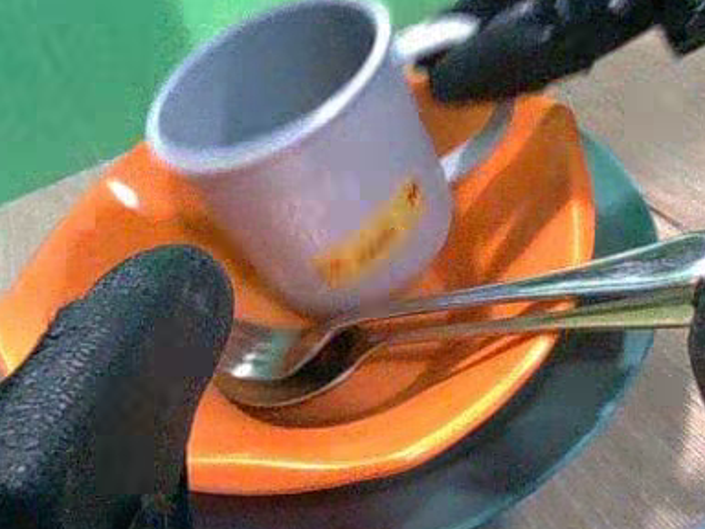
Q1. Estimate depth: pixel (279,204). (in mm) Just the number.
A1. 210

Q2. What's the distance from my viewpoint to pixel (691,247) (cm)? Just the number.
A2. 18.4

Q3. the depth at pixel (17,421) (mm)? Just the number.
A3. 66

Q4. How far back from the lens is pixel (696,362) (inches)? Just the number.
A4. 3.9

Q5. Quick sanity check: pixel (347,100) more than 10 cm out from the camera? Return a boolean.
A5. True

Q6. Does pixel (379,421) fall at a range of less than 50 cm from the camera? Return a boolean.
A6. True

